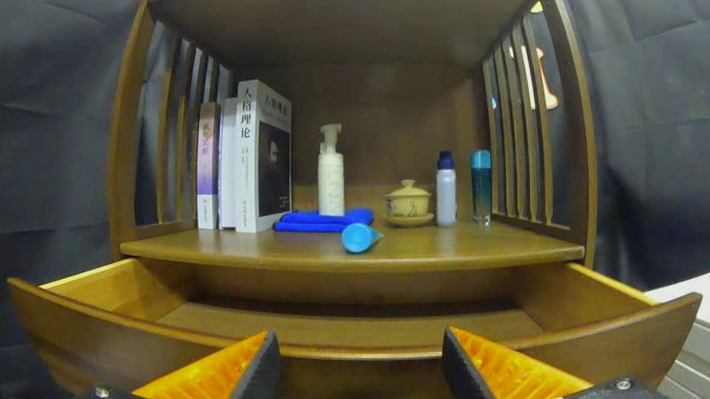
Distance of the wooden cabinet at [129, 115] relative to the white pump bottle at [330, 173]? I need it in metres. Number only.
0.330
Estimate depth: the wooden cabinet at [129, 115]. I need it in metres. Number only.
0.348
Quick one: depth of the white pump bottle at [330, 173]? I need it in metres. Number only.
0.564
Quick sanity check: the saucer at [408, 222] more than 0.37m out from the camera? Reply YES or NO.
YES.
